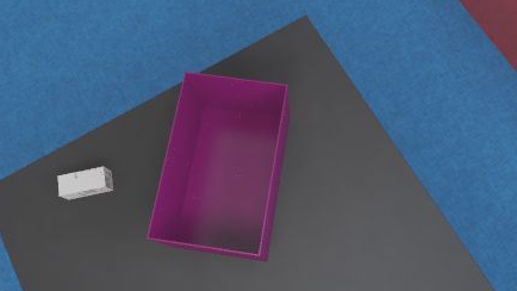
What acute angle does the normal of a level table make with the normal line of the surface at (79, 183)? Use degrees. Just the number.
0
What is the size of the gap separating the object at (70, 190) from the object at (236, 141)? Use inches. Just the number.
6.3
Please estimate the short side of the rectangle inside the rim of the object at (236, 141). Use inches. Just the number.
7.8
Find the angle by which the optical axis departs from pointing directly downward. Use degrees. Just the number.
16
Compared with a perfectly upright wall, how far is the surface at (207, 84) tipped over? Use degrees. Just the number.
0
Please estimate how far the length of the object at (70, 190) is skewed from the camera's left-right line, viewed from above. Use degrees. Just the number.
11
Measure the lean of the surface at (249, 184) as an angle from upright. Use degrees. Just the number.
90
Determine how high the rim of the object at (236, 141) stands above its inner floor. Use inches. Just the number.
7.5
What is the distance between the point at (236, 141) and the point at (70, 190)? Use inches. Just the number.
14.4
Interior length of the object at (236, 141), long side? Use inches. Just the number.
12.6
